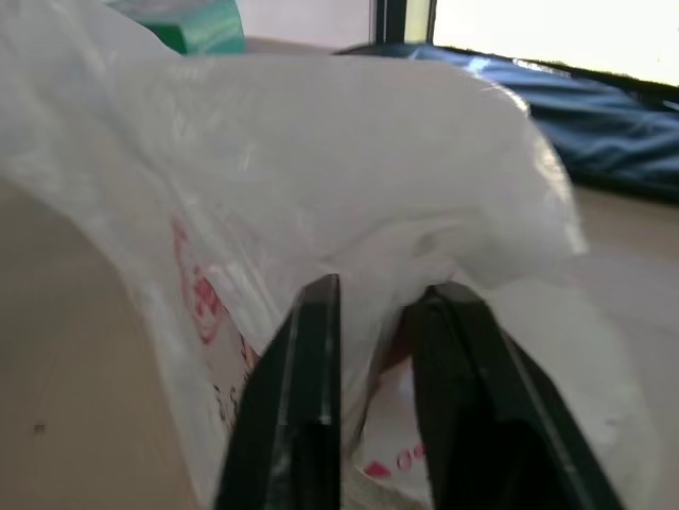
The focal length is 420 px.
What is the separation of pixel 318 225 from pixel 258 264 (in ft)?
0.067

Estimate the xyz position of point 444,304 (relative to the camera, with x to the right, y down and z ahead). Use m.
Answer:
(0.020, 0.008, 0.078)

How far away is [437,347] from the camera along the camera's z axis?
72 mm

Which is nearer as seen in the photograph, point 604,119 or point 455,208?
point 455,208

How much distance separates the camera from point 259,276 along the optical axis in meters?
0.116

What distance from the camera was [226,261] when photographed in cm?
12.1

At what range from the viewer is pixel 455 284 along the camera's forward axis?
0.273 ft

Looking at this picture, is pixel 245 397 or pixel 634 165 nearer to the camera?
pixel 245 397

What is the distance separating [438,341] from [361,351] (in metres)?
0.021

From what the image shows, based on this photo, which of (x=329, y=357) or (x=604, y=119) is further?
(x=604, y=119)

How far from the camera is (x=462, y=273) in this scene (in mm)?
96

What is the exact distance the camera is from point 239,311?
119 mm

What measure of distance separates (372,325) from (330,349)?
23 mm

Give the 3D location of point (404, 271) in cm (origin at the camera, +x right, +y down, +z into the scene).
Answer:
(1.5, 0.3, 9.3)

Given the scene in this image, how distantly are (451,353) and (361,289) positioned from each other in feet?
0.095

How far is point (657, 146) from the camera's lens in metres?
0.358

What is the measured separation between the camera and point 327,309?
2.99 inches
